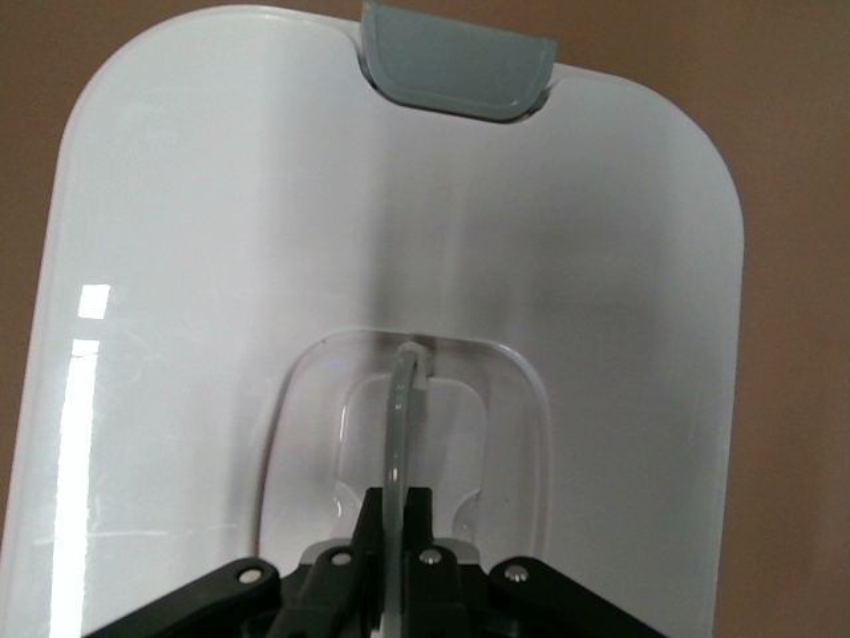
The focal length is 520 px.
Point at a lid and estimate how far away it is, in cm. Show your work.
Pixel: (239, 213)
Endpoints: (35, 314), (734, 375)
Apparent size = sqrt((734 - 35)^2 + (375 - 314)^2) = 702 px
True size ≈ 25.0 cm
Depth = focal length * true size / apparent size = 520 * 25.0 / 702 = 18.5 cm
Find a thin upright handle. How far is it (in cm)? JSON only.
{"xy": [403, 414], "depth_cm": 16.9}
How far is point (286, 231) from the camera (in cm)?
18.3
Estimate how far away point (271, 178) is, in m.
0.18
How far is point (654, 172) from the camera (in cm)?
20.0
